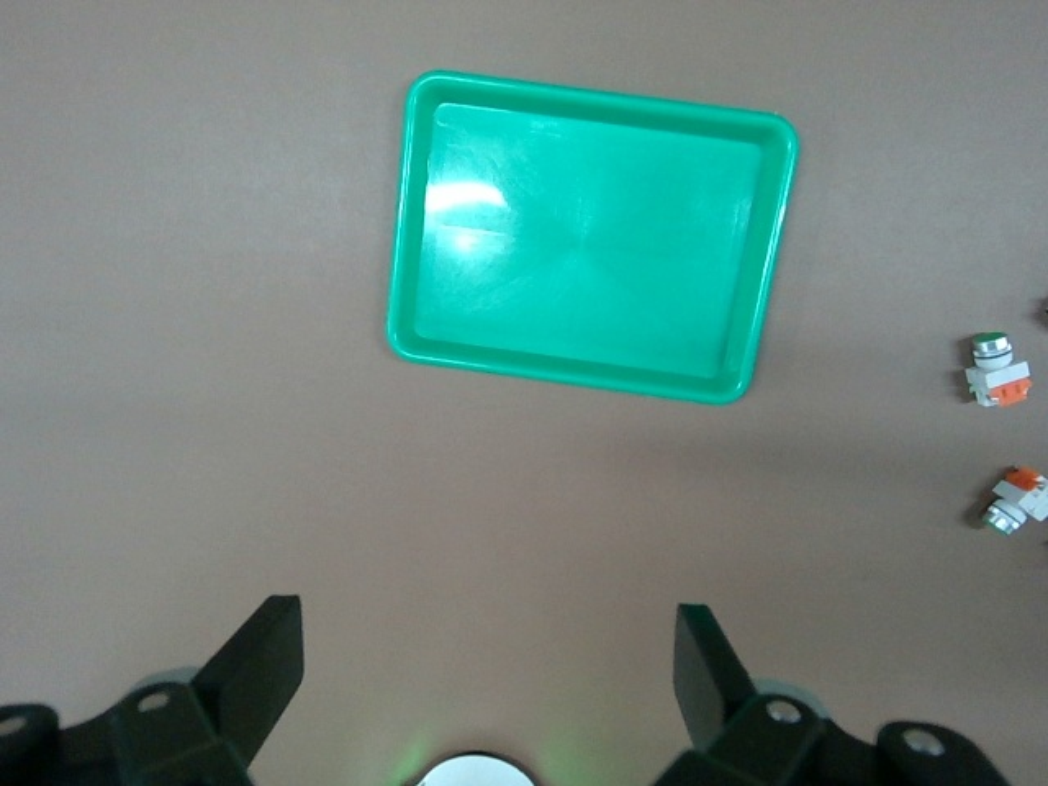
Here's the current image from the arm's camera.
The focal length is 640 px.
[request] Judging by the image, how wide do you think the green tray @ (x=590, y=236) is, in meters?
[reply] 0.336
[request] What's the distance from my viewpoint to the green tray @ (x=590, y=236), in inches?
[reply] 22.8
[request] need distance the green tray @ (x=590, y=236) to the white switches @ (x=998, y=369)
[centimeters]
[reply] 38.4
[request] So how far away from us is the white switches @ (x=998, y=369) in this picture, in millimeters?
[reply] 563
